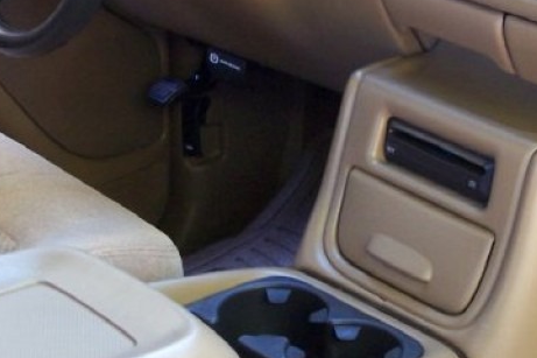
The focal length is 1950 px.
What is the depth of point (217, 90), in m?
2.509
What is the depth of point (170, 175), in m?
2.547
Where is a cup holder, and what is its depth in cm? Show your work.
Pixel: (301, 332)
Opposite edges: (188, 307), (419, 357)
Apparent size = √((419 − 188)² + (357 − 307)²) = 236 px
Real size ≈ 21.2 cm
Distance from the camera = focal length × real size / apparent size = 1950 × 21.2 / 236 = 175.2 cm
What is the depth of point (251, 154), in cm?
255.7
